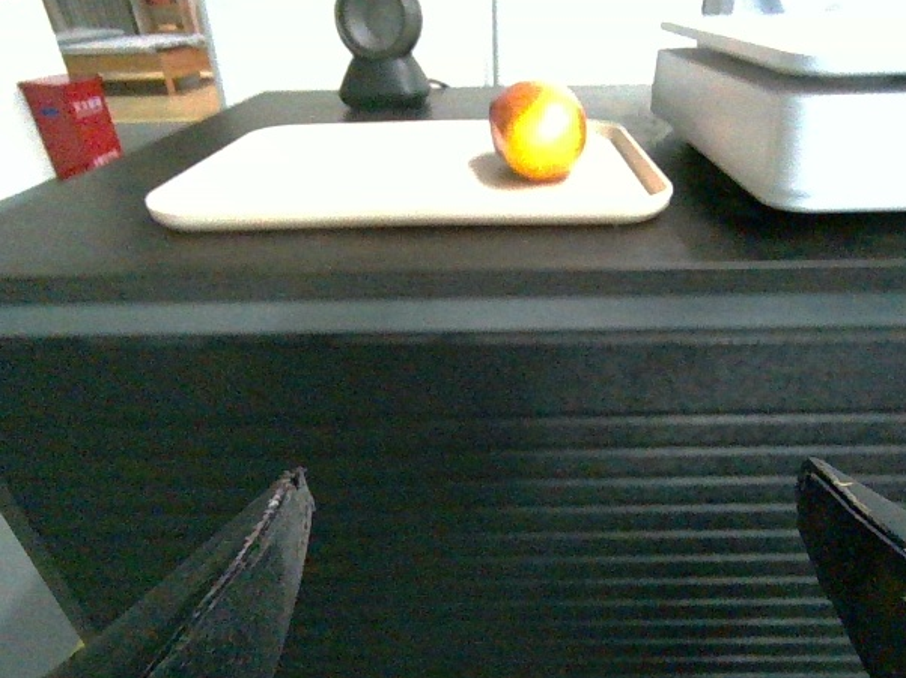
### Figure out the three-component gripper-frame offset to the scale @ (x=828, y=111). Reply in plain English.
It needs 5 inches to the right, 1 inch up and 8 inches forward.

